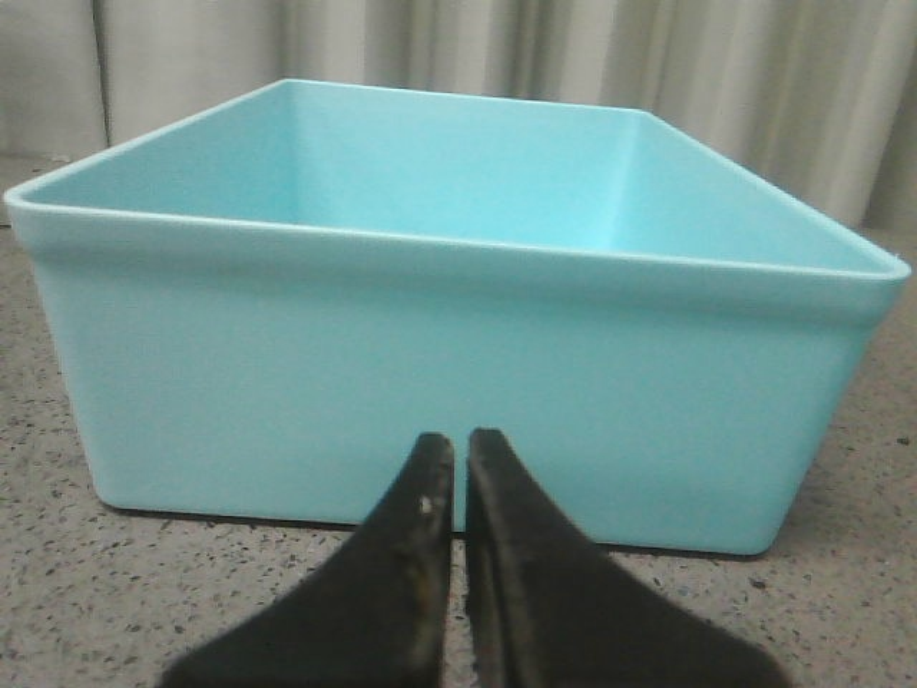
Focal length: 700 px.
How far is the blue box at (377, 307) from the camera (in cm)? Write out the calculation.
Actual size ≈ 22.2 cm
Endpoints: (36, 282), (866, 343)
Size in pixels = √((866 − 36)² + (343 − 282)²) = 832 px
Depth = focal length × actual size / size in pixels = 700 × 22.2 / 832 = 18.7 cm
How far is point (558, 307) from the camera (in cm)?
18.6
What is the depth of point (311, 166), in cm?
47.2
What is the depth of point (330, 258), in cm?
18.0
